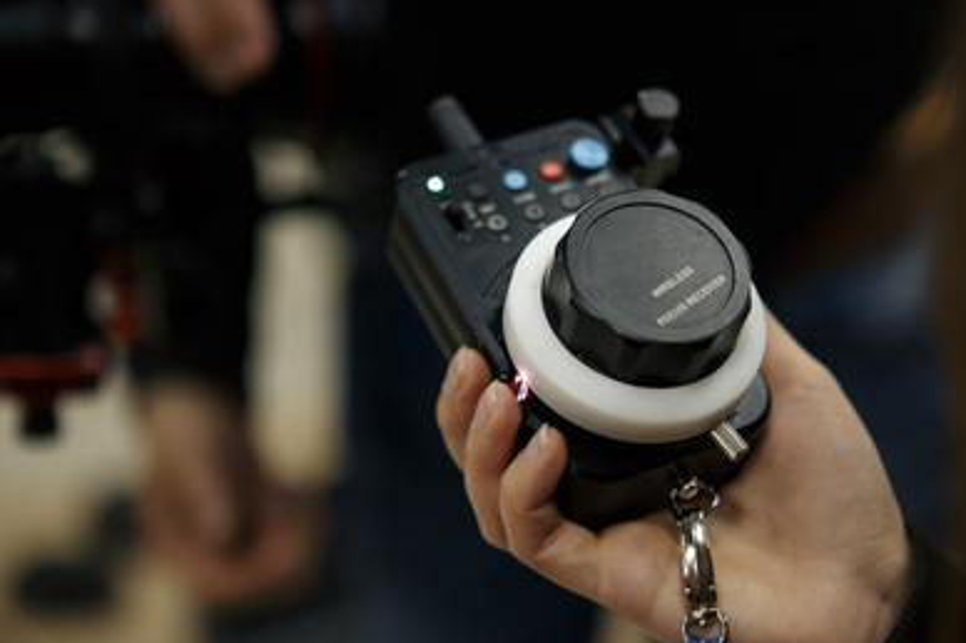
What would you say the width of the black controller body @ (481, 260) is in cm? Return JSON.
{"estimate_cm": 9.2}
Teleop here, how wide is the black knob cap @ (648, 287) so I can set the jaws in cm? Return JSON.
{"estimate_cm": 5.6}
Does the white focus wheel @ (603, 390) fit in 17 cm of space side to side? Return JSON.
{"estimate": true}
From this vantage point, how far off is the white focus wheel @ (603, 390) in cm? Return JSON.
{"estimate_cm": 45.1}
